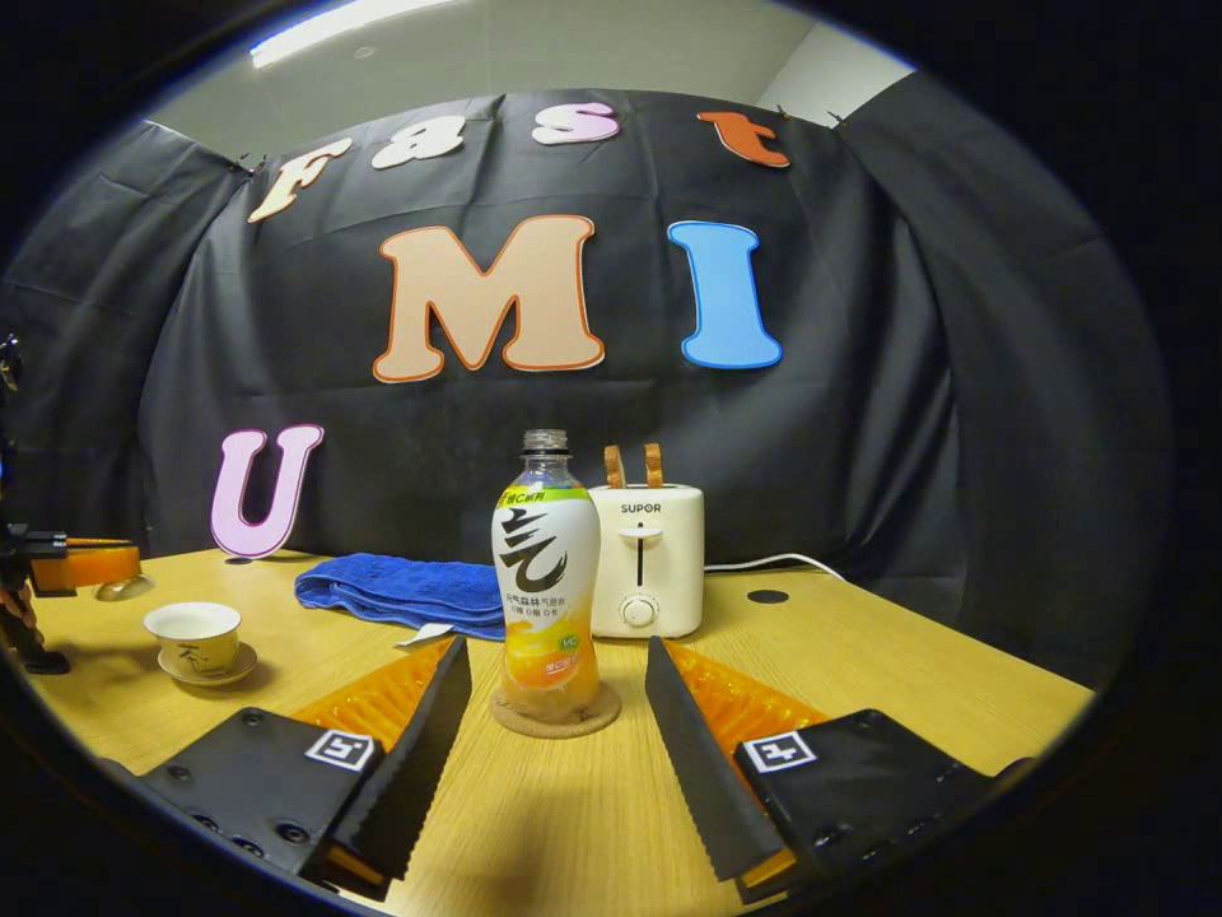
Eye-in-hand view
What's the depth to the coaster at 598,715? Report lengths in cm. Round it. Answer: 24 centimetres
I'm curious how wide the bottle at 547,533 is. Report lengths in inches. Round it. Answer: 2 inches
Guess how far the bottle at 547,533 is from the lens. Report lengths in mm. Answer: 209 millimetres
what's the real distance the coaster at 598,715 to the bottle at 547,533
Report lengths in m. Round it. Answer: 0.17 metres
